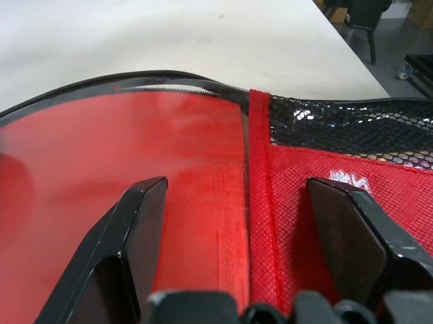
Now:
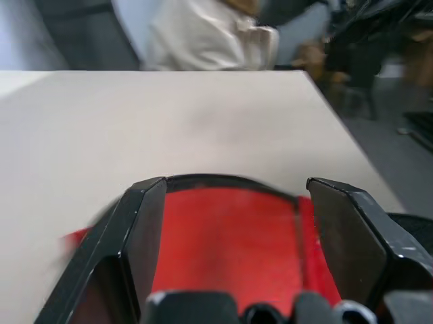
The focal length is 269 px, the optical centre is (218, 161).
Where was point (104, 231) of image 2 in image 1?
on the gripper
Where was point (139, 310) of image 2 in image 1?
on the gripper
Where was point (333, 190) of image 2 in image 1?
on the gripper
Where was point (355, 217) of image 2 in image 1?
on the gripper
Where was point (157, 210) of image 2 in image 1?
on the gripper
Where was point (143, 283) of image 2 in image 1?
on the gripper
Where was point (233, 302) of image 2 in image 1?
on the gripper
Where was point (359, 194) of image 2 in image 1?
on the gripper
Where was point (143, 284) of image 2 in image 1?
on the gripper
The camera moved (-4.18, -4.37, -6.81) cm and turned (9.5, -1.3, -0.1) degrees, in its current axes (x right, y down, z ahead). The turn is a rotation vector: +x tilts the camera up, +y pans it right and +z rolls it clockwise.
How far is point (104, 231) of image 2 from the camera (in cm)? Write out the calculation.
In image 1: it moves with the camera, so can't triangulate
Estimated depth ≈ 6.3 cm
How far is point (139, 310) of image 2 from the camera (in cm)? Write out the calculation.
In image 1: it moves with the camera, so can't triangulate
Estimated depth ≈ 6.6 cm
